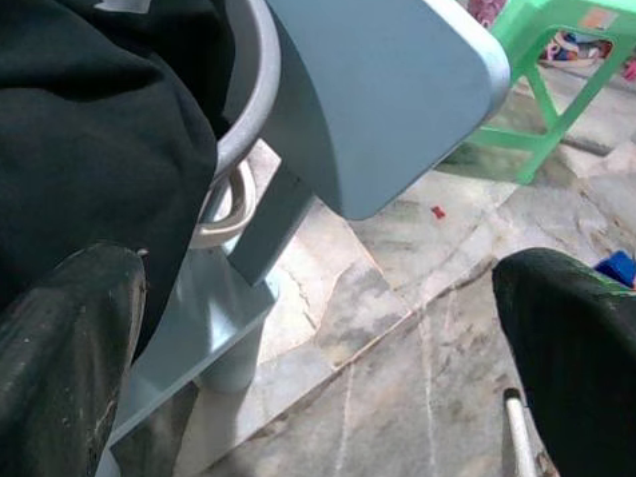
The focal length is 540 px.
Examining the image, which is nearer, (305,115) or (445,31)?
(445,31)

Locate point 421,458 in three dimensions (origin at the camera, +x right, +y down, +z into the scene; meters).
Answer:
(0.165, 0.355, 0.879)

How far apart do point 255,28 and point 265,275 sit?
304mm

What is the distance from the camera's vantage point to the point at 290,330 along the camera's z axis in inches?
36.10

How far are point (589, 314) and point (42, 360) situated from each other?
7.1cm

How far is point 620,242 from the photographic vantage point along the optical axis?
1277 mm

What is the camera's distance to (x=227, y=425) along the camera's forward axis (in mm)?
811

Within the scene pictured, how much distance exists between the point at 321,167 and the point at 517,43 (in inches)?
27.12

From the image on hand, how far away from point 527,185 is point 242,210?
105.2 cm

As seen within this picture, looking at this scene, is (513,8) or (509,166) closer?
(513,8)

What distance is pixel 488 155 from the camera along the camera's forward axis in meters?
1.286

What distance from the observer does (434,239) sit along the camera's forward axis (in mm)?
1108

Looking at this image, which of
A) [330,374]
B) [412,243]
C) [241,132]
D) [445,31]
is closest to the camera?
[241,132]

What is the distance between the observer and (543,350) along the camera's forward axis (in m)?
0.089

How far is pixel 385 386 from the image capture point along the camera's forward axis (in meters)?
0.921

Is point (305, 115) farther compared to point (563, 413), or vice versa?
point (305, 115)

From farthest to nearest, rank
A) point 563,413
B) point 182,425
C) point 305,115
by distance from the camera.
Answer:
point 182,425
point 305,115
point 563,413

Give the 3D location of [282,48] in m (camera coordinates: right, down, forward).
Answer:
(-0.030, -0.156, 0.439)

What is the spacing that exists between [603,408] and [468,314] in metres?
1.008

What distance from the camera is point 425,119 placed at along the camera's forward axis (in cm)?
38.8

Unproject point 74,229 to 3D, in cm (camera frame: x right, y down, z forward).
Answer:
(-10.9, -0.4, 23.2)

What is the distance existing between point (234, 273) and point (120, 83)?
1.130 feet

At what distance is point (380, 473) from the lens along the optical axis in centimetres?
84.8
